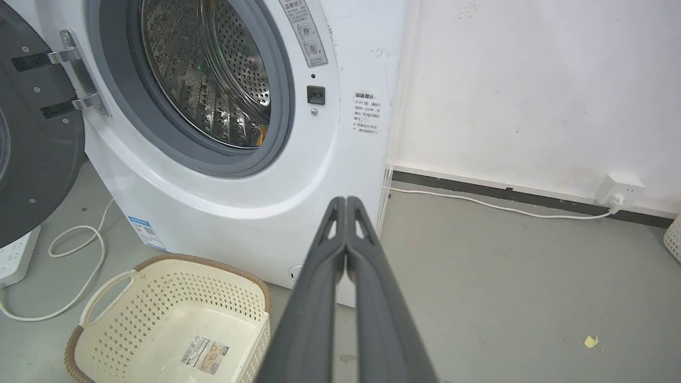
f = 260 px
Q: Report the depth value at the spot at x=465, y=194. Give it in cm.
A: I'd say 91.5 centimeters.
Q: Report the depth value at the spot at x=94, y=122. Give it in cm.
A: Its depth is about 48.2 centimeters.
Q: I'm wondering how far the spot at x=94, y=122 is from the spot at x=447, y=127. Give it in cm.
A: roughly 86.5 centimeters
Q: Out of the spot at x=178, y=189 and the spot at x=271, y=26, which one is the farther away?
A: Looks like the spot at x=178, y=189.
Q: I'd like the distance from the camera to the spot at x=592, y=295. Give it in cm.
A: About 65.2 centimeters from the camera.
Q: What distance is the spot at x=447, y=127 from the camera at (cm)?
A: 80.1 centimeters from the camera.
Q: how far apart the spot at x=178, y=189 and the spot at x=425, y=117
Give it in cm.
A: Somewhere around 70.0 centimeters.
